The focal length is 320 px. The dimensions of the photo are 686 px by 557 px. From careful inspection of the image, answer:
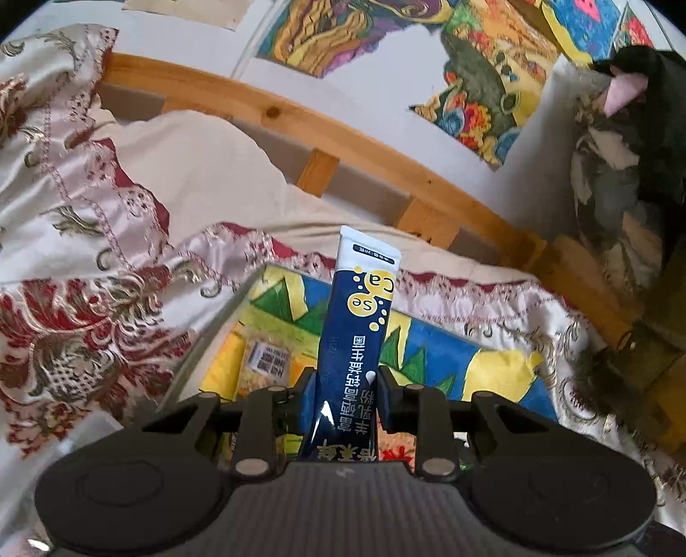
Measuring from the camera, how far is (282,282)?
1.096 feet

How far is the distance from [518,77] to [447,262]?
443 mm

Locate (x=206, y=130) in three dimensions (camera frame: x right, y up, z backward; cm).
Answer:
(-18.9, 22.5, -35.6)

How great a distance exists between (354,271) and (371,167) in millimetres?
402

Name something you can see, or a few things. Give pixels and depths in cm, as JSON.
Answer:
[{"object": "colourful box", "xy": [432, 356], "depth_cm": 34.8}, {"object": "floral satin cover", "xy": [85, 309], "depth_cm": 16.6}, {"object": "dark blue stick packet", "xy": [356, 342], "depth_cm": 13.7}, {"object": "wooden bed rail", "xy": [343, 128], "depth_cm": 45.0}, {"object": "small snack pack", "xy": [266, 364], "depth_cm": 21.7}]

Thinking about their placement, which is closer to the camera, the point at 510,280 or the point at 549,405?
the point at 549,405

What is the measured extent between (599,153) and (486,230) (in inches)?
12.01

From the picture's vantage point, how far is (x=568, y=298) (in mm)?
546

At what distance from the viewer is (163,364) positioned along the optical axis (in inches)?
7.26

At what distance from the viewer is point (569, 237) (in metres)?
0.608

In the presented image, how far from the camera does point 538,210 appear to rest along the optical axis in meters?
0.639

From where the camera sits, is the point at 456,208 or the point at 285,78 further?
the point at 456,208

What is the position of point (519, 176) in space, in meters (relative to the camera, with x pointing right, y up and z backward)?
(0.383, 0.269, -0.593)

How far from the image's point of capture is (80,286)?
0.539ft

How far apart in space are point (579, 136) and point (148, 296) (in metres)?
0.777

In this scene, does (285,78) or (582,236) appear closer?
(285,78)

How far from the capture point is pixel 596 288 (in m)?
0.495

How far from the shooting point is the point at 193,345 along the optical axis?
209mm
